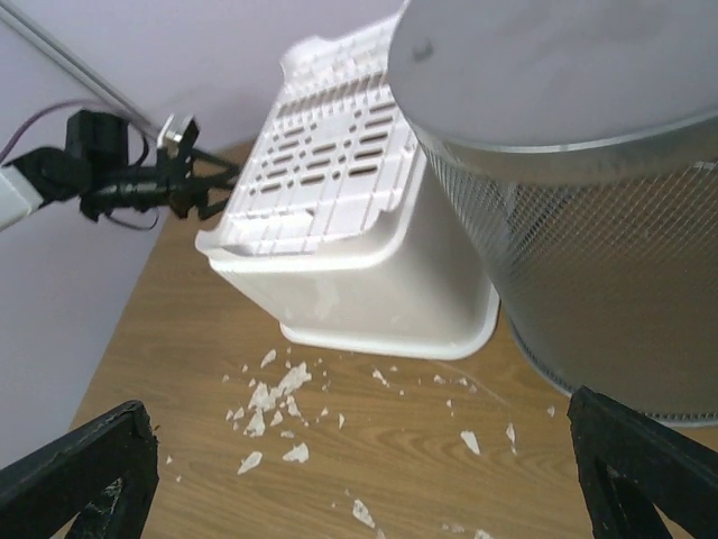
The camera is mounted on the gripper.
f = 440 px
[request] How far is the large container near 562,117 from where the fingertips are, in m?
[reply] 0.106 metres
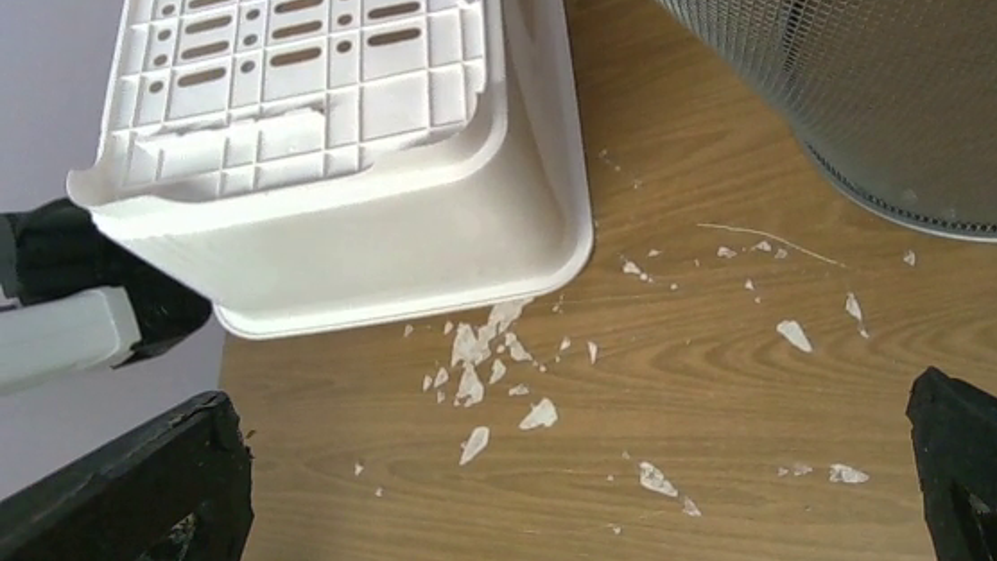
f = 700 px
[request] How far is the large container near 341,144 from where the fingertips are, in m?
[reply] 0.296 metres
